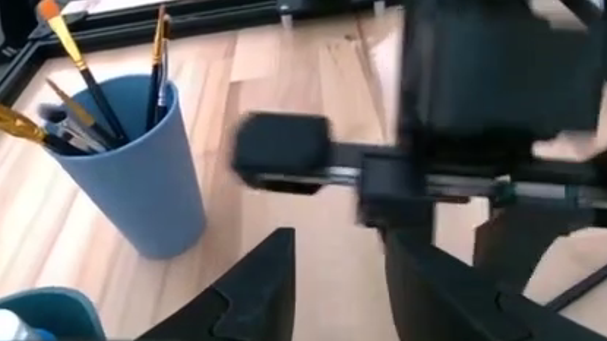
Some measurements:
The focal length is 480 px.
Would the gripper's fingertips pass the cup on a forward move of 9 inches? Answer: yep
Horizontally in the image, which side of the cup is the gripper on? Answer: right
